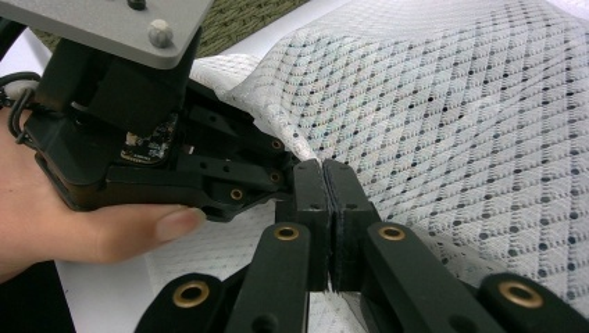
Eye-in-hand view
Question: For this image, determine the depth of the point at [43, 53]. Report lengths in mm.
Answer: 354 mm

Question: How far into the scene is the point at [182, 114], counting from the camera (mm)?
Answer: 123 mm

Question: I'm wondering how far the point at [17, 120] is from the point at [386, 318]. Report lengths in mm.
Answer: 115 mm

